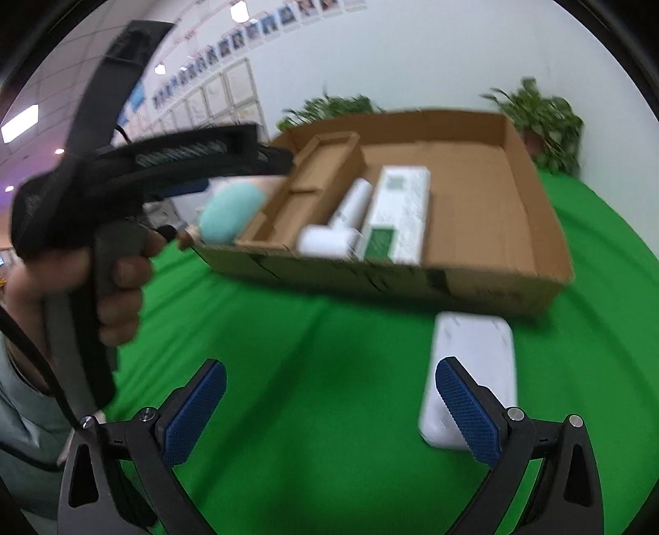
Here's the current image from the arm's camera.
**Give a pixel on a shallow cardboard box, and its distance along the optical axis in mm.**
x=515, y=206, 252 mm

**Tell me the distance from the camera to the white-and-green carton.**
260 mm

